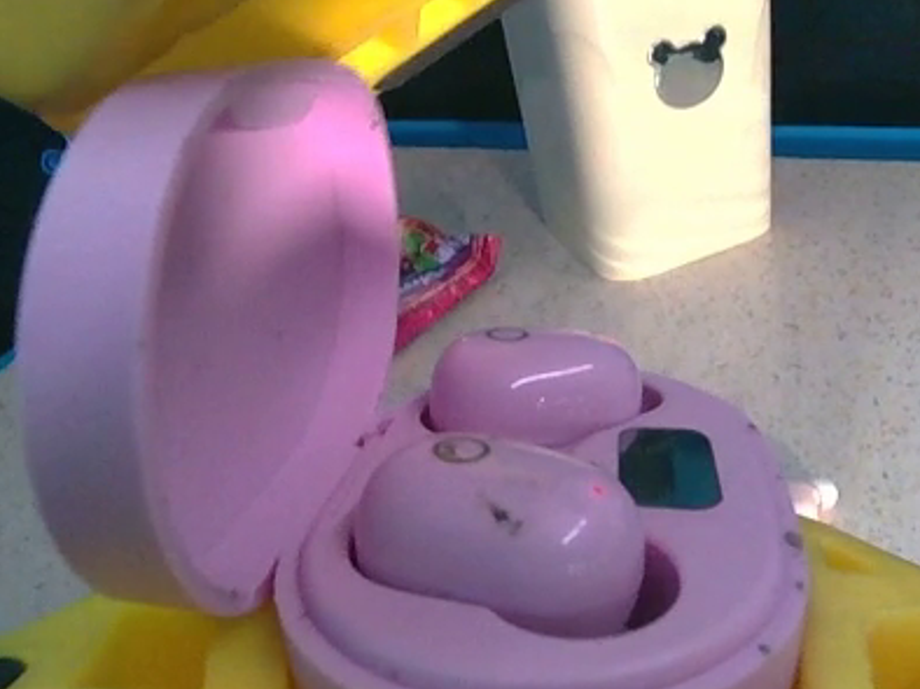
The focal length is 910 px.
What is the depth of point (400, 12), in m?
0.092
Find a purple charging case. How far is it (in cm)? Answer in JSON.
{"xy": [561, 676], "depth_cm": 5.4}
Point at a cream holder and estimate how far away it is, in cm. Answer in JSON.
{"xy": [652, 68], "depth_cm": 46.9}
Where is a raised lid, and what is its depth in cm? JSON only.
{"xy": [213, 360], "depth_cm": 7.0}
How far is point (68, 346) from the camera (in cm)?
4.9
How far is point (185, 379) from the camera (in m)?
0.066
